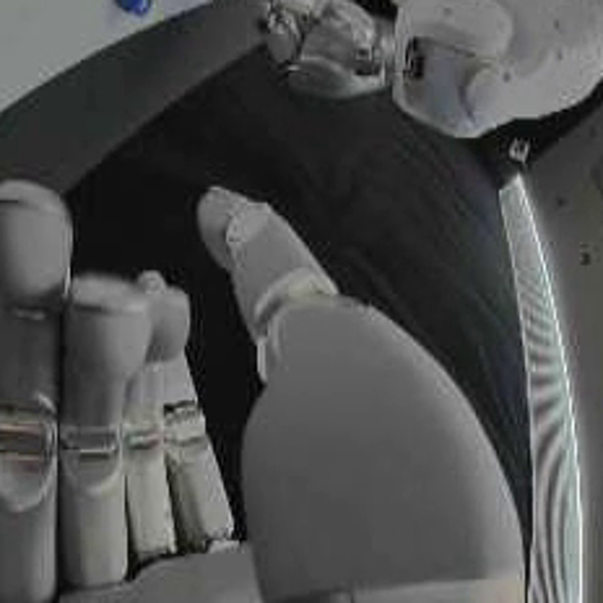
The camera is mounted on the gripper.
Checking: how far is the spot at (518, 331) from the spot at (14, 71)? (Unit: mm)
about 2091 mm
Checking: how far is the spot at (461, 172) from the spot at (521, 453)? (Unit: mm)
about 1457 mm
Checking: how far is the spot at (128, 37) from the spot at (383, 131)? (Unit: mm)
about 1593 mm
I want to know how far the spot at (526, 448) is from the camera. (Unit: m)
about 1.332 m
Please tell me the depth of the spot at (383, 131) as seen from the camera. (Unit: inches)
about 65.4 in
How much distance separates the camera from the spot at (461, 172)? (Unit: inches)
about 85.3 in
